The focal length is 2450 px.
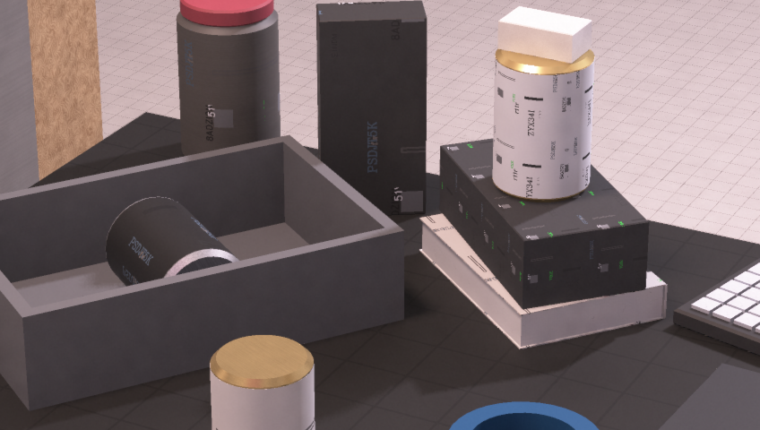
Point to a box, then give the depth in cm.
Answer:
(375, 99), 197.8 cm

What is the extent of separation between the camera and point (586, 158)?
1.844 metres

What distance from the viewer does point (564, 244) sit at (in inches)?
70.78

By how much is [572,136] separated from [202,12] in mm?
383

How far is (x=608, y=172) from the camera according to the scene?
370.9 cm

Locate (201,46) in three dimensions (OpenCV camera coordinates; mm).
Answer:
(-150, -142, 2054)

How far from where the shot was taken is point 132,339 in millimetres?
1753

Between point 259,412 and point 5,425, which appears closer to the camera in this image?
point 259,412

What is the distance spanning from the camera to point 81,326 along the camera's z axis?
5.671 ft

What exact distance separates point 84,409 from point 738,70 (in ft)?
8.209

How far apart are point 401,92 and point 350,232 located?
147 mm

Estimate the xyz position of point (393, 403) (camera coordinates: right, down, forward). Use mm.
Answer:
(10, 134, 1745)

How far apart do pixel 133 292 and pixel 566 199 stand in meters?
0.340

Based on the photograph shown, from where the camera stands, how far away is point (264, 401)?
1.532m

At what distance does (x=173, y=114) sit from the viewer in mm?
3913

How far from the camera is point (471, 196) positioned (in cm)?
188.3

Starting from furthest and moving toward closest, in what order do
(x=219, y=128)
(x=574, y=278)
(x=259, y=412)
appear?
(x=219, y=128)
(x=574, y=278)
(x=259, y=412)

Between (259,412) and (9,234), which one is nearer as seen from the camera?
(259,412)
